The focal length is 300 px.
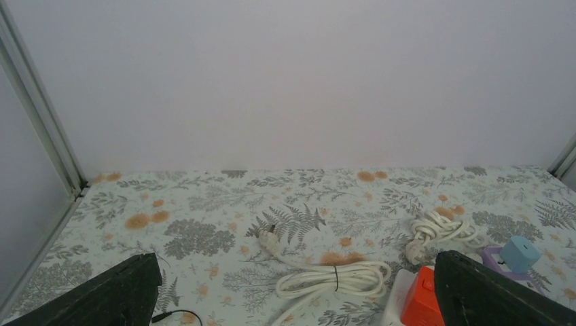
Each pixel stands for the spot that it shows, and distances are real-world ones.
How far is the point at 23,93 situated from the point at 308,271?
0.57 m

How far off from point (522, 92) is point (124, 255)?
0.86m

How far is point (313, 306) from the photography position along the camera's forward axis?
1.427 feet

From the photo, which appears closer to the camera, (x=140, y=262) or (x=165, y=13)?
(x=140, y=262)

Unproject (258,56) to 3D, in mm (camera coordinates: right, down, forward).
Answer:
(-56, -192, 536)

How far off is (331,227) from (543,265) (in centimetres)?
38.3

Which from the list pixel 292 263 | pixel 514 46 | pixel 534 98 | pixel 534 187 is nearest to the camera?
pixel 292 263

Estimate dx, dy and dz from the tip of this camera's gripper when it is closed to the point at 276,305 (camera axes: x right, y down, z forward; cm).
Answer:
(-2.1, 17.7, 33.9)

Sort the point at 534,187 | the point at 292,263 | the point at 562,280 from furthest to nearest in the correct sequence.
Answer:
1. the point at 534,187
2. the point at 562,280
3. the point at 292,263

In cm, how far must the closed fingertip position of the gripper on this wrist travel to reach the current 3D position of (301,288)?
38.2

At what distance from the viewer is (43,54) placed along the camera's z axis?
0.49m

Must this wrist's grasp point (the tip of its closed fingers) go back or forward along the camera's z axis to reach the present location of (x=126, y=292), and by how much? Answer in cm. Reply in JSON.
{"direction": "back", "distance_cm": 1.7}

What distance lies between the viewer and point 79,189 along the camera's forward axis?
63.6 cm

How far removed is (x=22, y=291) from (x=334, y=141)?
0.59 metres

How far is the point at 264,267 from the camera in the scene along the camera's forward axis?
48.3cm

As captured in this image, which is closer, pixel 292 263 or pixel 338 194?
pixel 292 263

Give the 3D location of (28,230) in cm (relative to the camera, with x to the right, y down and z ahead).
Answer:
(-45.6, 12.0, 51.0)

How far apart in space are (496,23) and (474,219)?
38.3 cm

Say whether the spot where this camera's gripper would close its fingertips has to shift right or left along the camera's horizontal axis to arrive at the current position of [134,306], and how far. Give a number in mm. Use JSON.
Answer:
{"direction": "left", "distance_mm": 46}

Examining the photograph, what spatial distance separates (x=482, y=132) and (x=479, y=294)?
755mm

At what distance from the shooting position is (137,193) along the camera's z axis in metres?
0.60

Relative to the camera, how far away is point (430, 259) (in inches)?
19.73

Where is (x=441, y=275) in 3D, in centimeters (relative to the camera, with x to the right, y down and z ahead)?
(4.7, 3.5, 8.9)

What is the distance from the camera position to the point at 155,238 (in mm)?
515

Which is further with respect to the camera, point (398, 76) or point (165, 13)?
point (398, 76)

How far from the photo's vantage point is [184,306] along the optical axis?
0.42 metres

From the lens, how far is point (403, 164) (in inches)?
28.69
